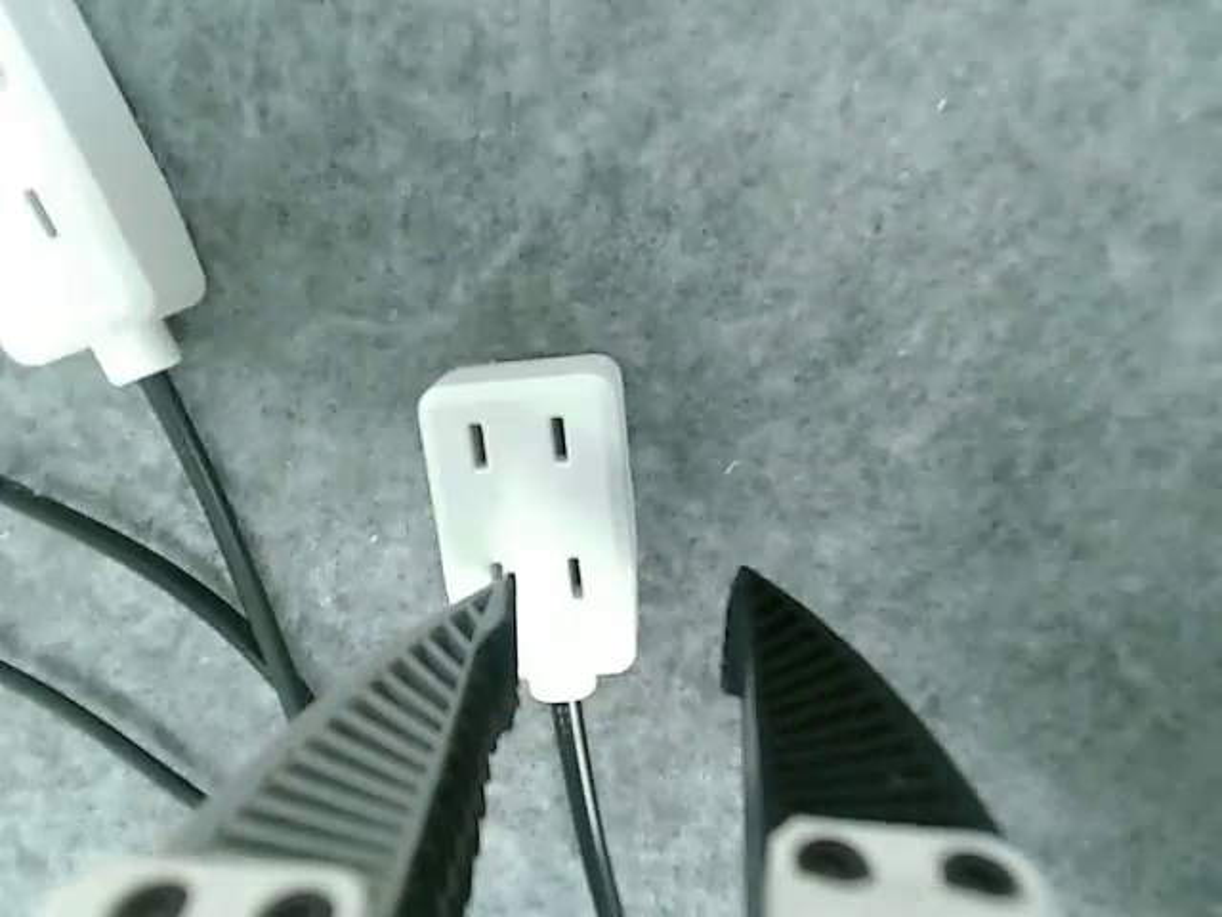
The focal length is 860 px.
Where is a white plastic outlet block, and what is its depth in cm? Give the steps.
Location: (526, 480)
Endpoints: (517, 362), (549, 701)
Size in the image = √((549 − 517)² + (701 − 362)²) = 341 px
True size ≈ 6.2 cm
Depth = focal length × true size ÷ size in the image = 860 × 6.2 ÷ 341 = 15.6 cm
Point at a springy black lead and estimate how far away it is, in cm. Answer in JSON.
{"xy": [579, 814], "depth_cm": 17.9}
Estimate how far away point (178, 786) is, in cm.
18.3
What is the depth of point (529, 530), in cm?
14.6
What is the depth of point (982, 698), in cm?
16.9
